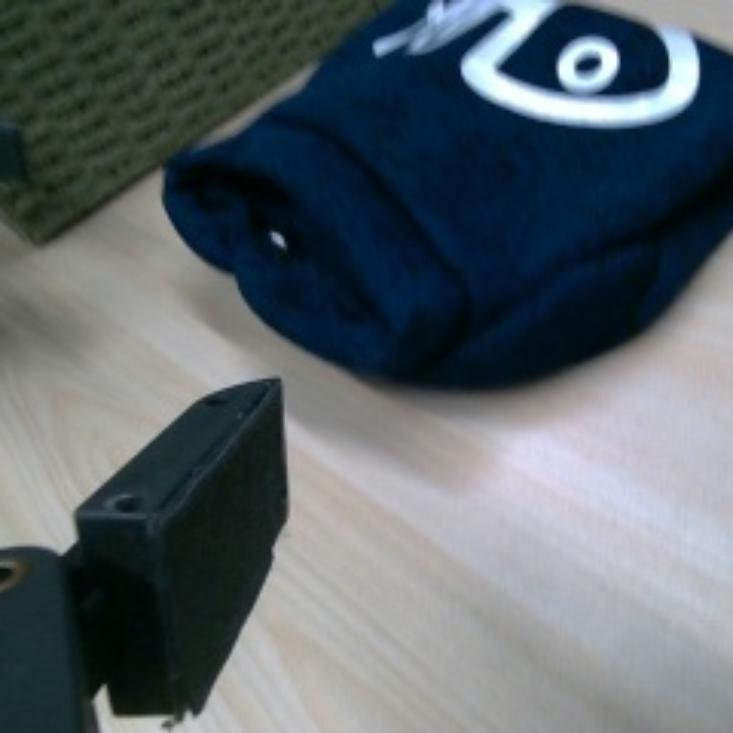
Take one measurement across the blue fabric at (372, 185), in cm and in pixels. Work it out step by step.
True span ≈ 19.1 cm
Endpoints: (178, 158), (722, 234)
Span in pixels = √((722 − 178)² + (234 − 158)²) = 549 px
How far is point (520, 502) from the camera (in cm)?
16.2
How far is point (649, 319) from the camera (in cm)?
18.7
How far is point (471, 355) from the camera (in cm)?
18.1
